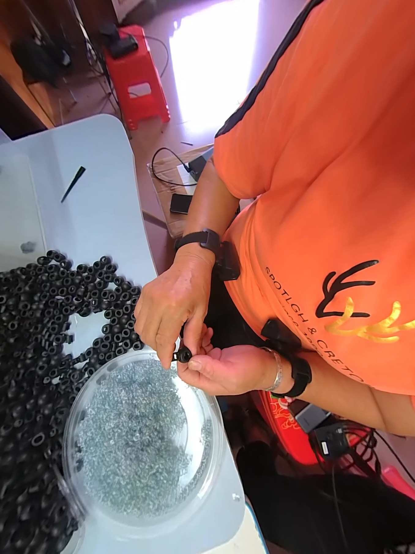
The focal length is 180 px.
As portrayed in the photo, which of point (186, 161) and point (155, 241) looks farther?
point (155, 241)

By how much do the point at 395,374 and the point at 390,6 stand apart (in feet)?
0.856

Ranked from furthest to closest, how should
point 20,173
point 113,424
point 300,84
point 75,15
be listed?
point 75,15 > point 20,173 > point 113,424 > point 300,84

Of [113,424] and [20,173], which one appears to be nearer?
[113,424]

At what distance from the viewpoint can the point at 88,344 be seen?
12.26 inches

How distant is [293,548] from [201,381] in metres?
0.627

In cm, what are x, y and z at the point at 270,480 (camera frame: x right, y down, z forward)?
(20.0, 65.1, 56.3)

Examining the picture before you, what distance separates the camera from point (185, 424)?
0.912ft

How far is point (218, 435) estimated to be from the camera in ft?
0.892

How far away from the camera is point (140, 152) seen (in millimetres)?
1527

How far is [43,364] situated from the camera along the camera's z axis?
0.290 m

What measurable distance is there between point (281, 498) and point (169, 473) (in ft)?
1.712

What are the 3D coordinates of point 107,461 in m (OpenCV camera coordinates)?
(-0.134, 0.248, 0.237)

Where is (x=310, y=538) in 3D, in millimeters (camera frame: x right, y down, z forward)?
(255, 648, 437)

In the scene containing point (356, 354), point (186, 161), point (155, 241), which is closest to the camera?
point (356, 354)

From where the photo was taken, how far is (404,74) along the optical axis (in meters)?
0.105

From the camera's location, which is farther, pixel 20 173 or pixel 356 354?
pixel 20 173

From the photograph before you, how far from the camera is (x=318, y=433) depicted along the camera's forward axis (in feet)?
1.591

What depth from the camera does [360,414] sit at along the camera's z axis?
25.1cm

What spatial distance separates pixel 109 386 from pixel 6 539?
0.561 feet

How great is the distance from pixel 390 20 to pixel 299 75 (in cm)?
5.1

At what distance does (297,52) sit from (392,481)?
156.9 cm

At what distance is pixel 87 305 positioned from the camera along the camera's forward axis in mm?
322
